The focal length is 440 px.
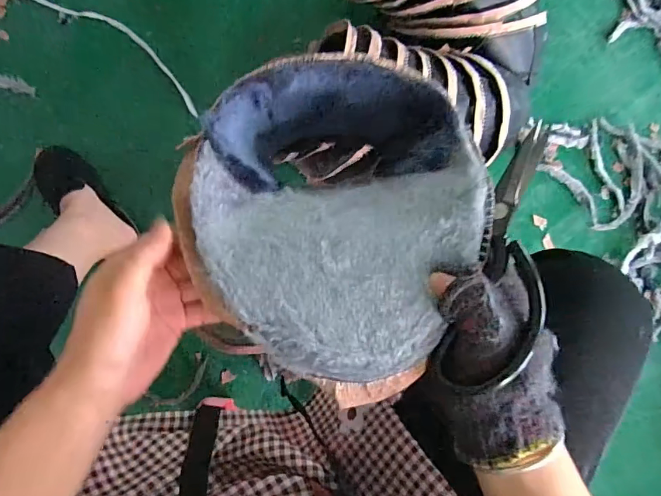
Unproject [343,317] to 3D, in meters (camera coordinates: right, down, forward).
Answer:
(0.007, 0.040, 0.248)

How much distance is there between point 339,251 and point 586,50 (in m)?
0.84

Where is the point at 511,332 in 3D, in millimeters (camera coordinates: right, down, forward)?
(101, 48, 249)

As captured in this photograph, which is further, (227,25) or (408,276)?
(227,25)

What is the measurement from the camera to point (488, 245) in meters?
0.28

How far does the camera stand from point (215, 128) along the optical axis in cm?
28.6

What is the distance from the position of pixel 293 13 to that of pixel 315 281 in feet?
2.17

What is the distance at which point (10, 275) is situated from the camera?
482 mm

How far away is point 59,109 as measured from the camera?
0.70 m

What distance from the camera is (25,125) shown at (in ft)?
2.24

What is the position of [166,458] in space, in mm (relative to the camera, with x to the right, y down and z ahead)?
(-139, 178, 357)

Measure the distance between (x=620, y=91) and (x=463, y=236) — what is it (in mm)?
781

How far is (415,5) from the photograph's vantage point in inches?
28.15

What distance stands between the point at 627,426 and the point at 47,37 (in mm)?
1170

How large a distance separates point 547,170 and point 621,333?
0.52 metres

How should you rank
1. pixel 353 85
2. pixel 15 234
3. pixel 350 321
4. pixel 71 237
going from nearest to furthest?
1. pixel 350 321
2. pixel 353 85
3. pixel 71 237
4. pixel 15 234

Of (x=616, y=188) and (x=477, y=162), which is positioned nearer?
(x=477, y=162)

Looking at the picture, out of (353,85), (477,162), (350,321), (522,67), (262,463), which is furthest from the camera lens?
(522,67)

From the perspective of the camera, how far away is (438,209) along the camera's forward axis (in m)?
0.29

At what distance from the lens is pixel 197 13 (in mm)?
758

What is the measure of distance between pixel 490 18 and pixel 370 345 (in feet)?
2.08

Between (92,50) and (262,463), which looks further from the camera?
(92,50)

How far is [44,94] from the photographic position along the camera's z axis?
0.69m
